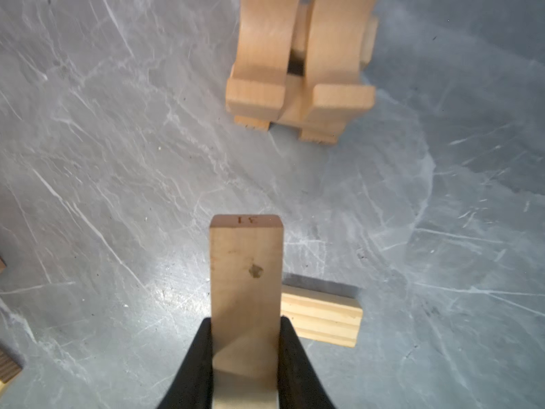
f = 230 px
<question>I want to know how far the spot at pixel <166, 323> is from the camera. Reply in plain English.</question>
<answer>Somewhere near 18.1cm.</answer>
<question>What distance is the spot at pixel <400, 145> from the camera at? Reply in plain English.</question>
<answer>Maybe 17.8cm.</answer>
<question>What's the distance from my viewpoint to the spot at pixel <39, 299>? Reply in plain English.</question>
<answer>Approximately 17.1cm.</answer>
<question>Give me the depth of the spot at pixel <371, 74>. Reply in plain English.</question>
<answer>The spot at pixel <371, 74> sits about 17.1cm away.</answer>
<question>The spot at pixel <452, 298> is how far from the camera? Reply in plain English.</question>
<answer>19.5cm or so.</answer>
